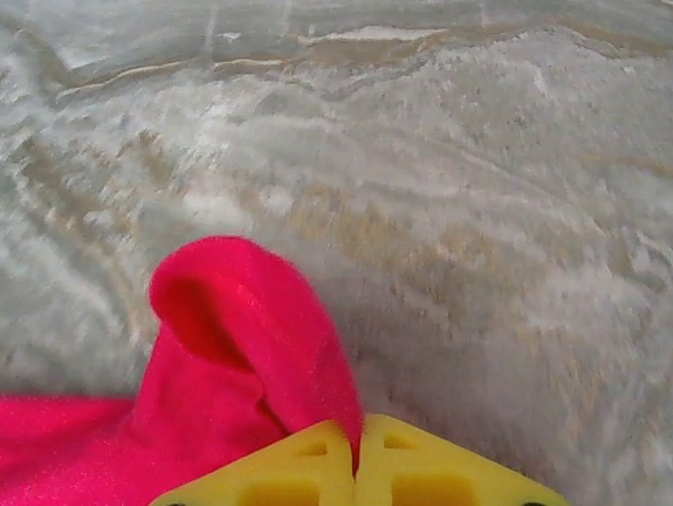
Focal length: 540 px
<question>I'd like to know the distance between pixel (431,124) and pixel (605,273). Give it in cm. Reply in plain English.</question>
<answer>The segment joining pixel (431,124) and pixel (605,273) has a length of 10.3 cm.</answer>
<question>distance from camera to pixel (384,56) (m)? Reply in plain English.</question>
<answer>The estimated depth of pixel (384,56) from the camera is 0.255 m.</answer>
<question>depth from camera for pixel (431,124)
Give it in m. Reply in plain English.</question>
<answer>Looking through the camera, pixel (431,124) is about 0.249 m away.</answer>
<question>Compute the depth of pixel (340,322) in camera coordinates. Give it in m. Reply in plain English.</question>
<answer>In this image, the depth of pixel (340,322) is roughly 0.251 m.</answer>
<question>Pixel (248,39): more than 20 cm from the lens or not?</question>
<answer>yes</answer>
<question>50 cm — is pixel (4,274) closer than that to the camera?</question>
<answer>yes</answer>
